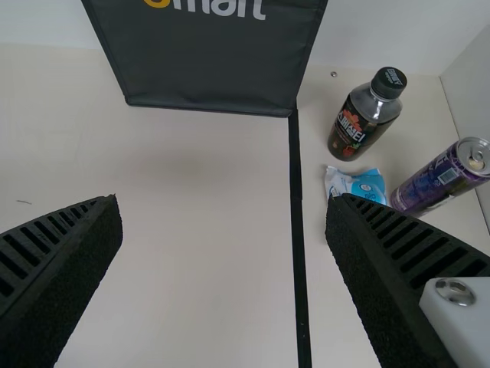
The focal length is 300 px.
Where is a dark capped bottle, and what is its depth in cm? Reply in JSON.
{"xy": [356, 126], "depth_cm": 42.6}
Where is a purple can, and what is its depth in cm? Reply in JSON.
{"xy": [432, 186], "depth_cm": 39.7}
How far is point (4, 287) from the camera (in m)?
0.07
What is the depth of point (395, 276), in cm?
7.1
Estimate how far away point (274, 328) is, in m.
0.39
